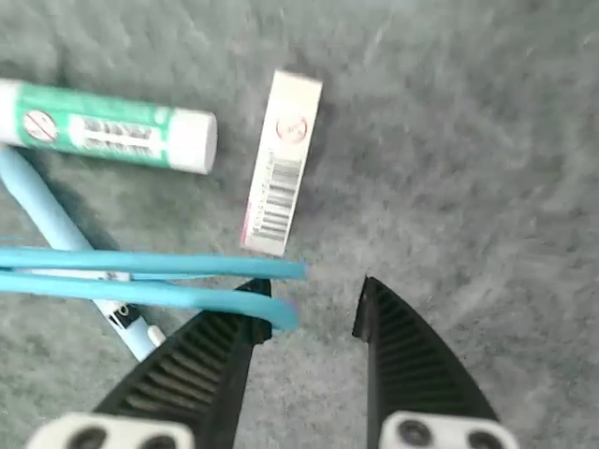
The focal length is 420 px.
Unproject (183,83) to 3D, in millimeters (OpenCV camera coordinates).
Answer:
(-43, -48, 145)

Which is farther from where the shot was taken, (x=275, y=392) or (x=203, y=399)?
(x=275, y=392)

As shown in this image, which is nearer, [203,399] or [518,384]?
[203,399]

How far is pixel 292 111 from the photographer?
0.432ft

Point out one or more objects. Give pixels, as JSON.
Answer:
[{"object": "blue strap", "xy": [141, 275]}]

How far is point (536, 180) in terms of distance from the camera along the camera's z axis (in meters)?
0.153

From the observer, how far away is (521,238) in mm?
160

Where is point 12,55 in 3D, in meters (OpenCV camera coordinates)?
(-0.100, -0.057, 0.142)

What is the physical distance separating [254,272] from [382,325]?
0.035m

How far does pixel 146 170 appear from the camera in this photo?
0.154 metres

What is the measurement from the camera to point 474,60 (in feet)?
0.465

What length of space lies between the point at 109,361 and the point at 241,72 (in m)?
0.129

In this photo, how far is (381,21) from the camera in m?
0.138

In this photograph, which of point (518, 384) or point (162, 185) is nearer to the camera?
point (162, 185)

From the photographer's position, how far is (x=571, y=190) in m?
0.154

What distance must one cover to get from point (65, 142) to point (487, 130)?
140 mm

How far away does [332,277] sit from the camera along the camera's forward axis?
165 mm

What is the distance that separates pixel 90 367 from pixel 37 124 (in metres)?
0.102
